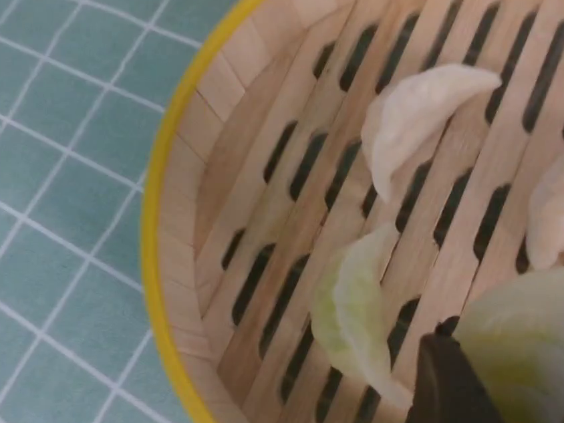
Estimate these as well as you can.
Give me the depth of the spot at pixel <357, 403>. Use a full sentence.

From the viewpoint of this photo, the spot at pixel <357, 403> is 20.0 cm away.

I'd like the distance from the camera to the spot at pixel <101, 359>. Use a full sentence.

Looking through the camera, the spot at pixel <101, 359> is about 26.4 cm away.

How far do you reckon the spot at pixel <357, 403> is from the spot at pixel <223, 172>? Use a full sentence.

The real-world distance between the spot at pixel <357, 403> and the spot at pixel <223, 172> is approximately 10.3 cm.

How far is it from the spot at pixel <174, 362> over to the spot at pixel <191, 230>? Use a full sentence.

The straight-line distance between the spot at pixel <174, 362> and the spot at pixel <191, 230> is 6.1 cm.

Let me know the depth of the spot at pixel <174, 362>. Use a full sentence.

The distance between the lens and the spot at pixel <174, 362> is 18.8 cm.

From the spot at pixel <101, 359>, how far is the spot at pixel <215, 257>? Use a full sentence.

The distance from the spot at pixel <101, 359> to the spot at pixel <215, 257> is 7.8 cm.

